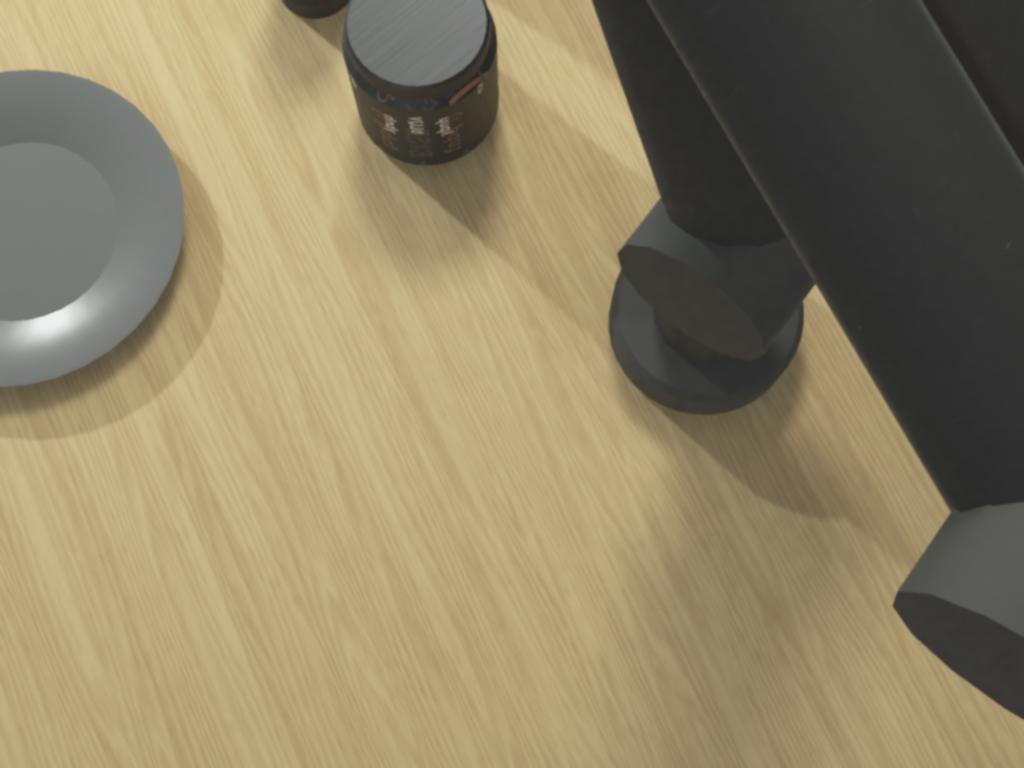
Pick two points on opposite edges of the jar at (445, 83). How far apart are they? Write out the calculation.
Actual size ≈ 8.7 cm
Endpoints: (350, 83), (498, 83)
Apparent size = 498 - 350 = 148 px
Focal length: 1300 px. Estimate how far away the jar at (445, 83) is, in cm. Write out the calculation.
Depth = focal length × actual size / apparent size = 1300 × 8.7 / 148 = 76.4 cm
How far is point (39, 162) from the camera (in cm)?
80.8
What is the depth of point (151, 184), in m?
0.795
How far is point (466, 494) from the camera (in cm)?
75.8
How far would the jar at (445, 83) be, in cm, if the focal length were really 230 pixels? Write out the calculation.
Depth = focal length × actual size / apparent size = 230 × 8.7 / 148 = 13.5 cm
